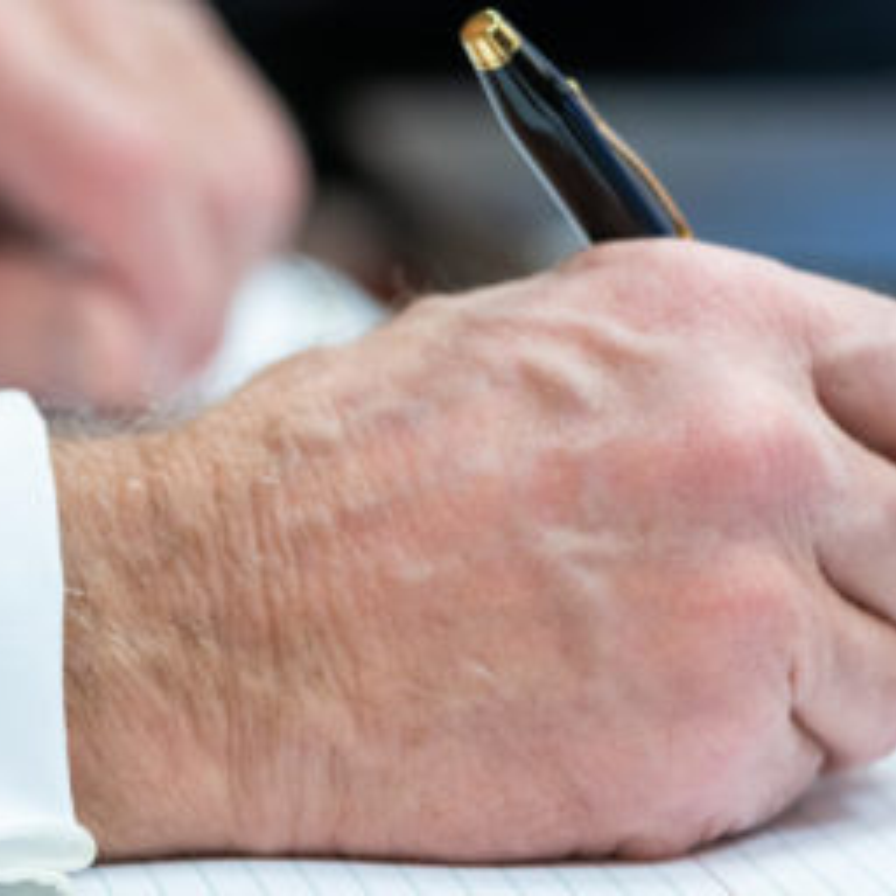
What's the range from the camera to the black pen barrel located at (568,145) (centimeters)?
Close to 42cm.

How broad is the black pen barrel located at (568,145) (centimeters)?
The black pen barrel located at (568,145): about 1cm.

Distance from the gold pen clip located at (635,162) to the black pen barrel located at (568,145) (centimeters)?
My estimate is 1cm.

